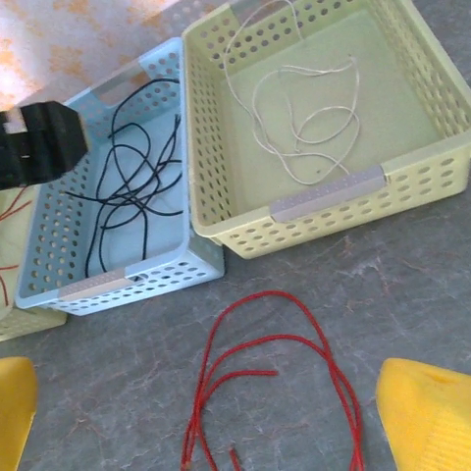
Query: If the blue basket at pixel (x=181, y=260) were picked up and set down at the pale yellow plastic basket at pixel (x=423, y=118), which way would it have moved across the image: left or right?
Result: Right
Query: To decrease the distance from the pale yellow plastic basket at pixel (x=423, y=118), which vertical direction in the image should the gripper take?
Result: Up
Query: Does 5.6 inches of forward motion undershoot the pale yellow plastic basket at pixel (x=423, y=118), in terms of where the gripper's fingertips end up? (yes/no)
Result: Yes
Query: Picture-wise, does getting the pale yellow plastic basket at pixel (x=423, y=118) to the blue basket at pixel (x=181, y=260) require moving it down or up?
Result: Down
